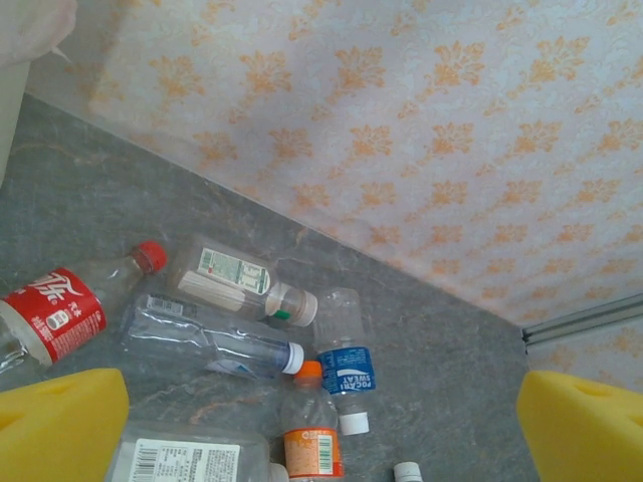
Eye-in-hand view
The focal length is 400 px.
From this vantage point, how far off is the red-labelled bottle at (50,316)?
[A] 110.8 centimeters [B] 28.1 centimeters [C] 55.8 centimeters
B
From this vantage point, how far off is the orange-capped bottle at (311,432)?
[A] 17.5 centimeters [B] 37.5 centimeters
B
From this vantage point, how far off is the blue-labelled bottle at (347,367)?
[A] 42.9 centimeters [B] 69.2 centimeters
A
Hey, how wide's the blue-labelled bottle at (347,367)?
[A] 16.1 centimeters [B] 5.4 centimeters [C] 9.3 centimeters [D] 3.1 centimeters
B
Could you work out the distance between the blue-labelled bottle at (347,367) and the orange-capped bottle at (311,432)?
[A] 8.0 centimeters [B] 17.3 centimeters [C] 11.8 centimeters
A
